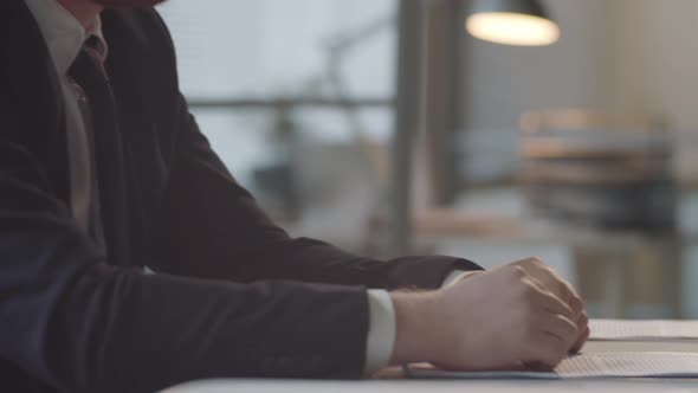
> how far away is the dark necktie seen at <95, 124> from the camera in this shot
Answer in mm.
2019 mm
